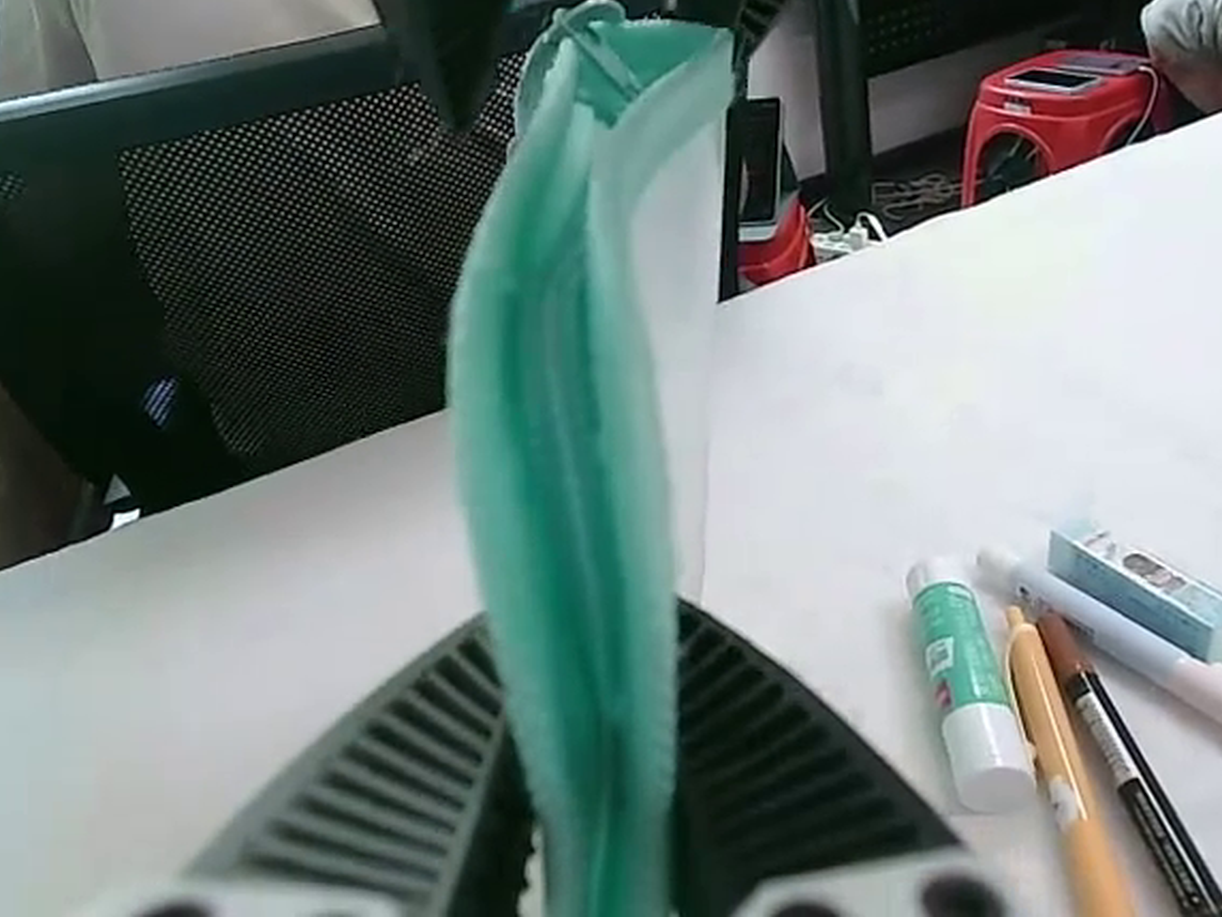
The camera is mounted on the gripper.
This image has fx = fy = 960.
Between the teal pouch at <582, 426> and the white marker at <1165, 663>, the more distant from the lens is the white marker.
Between the yellow pencil at <1060, 791> and the eraser at <1144, 588>, the more distant from the lens is the eraser.
The actual length of the glue stick at <964, 659> is close to 8cm.
